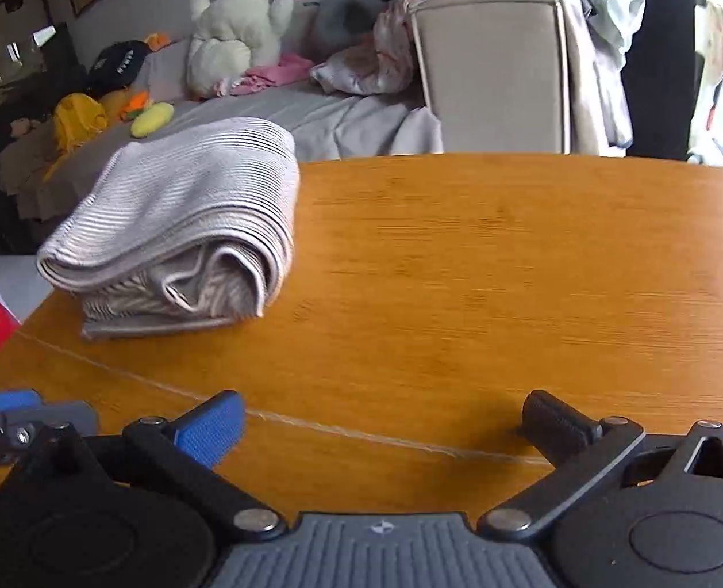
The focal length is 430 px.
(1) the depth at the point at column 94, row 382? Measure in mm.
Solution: ~226mm
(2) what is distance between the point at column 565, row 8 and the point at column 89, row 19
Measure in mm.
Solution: ~2671mm
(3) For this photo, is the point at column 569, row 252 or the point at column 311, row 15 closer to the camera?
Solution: the point at column 569, row 252
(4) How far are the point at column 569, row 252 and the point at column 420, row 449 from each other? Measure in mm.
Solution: ~142mm
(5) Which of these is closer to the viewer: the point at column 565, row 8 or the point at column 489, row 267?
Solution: the point at column 489, row 267
